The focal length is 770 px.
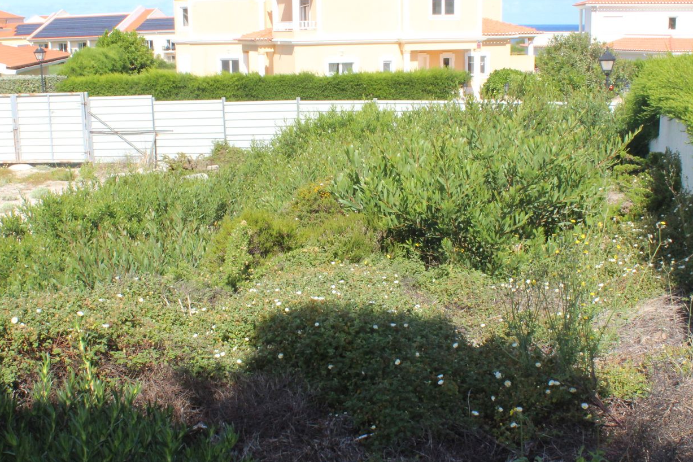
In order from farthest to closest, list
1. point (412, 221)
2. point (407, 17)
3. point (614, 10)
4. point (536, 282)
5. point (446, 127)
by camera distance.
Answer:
point (614, 10)
point (407, 17)
point (446, 127)
point (412, 221)
point (536, 282)

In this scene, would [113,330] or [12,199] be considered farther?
[12,199]

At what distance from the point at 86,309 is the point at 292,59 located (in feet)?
108

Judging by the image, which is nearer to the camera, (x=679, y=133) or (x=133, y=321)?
(x=133, y=321)

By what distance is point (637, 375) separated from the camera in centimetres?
493

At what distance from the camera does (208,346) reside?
5401 millimetres

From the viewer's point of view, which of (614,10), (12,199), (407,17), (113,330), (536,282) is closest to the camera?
(113,330)

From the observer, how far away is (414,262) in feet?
25.1

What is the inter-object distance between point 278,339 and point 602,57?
16651mm

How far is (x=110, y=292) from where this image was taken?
6.23 m

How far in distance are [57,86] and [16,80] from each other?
1.57m

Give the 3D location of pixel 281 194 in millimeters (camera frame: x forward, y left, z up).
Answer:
(10692, 900, 505)

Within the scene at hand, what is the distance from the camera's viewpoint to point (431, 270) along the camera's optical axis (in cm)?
747

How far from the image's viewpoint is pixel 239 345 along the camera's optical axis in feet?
18.1

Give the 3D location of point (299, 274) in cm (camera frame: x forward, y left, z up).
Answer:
(698, 43, -39)

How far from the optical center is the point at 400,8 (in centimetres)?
3690

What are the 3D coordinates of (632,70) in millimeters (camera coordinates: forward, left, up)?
(31028, -11307, 6333)

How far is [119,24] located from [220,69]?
2397 cm

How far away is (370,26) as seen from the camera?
121 ft

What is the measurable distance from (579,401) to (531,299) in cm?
180

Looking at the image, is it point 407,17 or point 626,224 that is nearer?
point 626,224

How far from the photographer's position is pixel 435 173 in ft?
25.9

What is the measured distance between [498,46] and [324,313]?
45.4 meters
